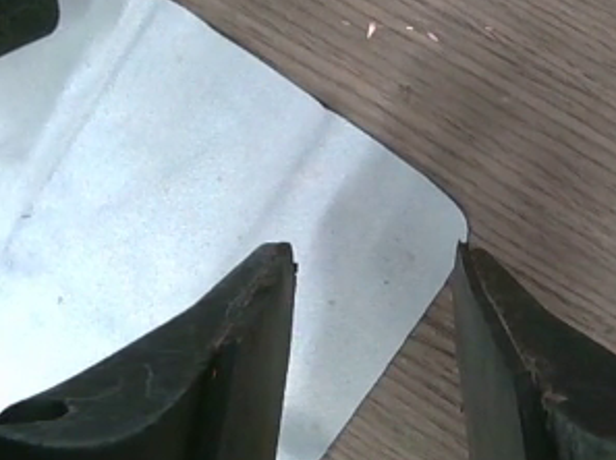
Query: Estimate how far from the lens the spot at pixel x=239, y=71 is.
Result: 17.9 cm
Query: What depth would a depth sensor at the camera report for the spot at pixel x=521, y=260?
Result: 16.4 cm
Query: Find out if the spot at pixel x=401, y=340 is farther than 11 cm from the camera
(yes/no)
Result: yes
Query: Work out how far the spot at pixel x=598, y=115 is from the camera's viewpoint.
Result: 15.6 cm
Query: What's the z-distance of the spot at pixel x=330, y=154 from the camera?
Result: 17.5 cm
